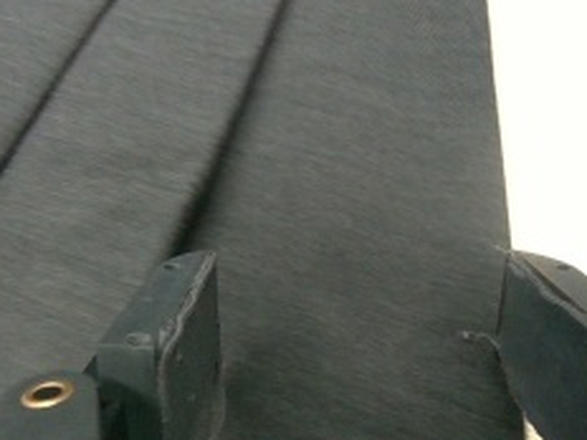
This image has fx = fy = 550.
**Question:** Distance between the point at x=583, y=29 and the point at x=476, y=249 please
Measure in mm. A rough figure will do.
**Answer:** 94

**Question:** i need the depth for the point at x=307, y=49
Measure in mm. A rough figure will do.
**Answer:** 154

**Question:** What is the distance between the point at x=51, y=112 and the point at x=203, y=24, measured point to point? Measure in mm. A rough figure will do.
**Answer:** 49

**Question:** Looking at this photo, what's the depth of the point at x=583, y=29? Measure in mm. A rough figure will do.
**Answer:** 158

